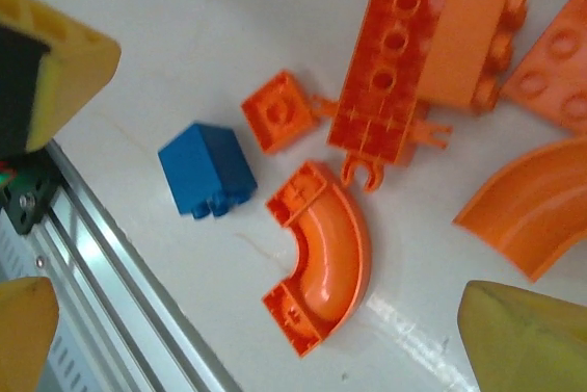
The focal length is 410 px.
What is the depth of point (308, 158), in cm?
20.6
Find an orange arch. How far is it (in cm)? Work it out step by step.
Location: (322, 262)
Edge pixels: (314, 345), (322, 163)
Apparent size = √((322 - 314)² + (345 - 163)²) = 182 px
True size ≈ 8.1 cm
Distance from the camera = focal length · true size / apparent size = 410 · 8.1 / 182 = 18.2 cm
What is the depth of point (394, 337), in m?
0.177
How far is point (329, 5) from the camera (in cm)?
20.4
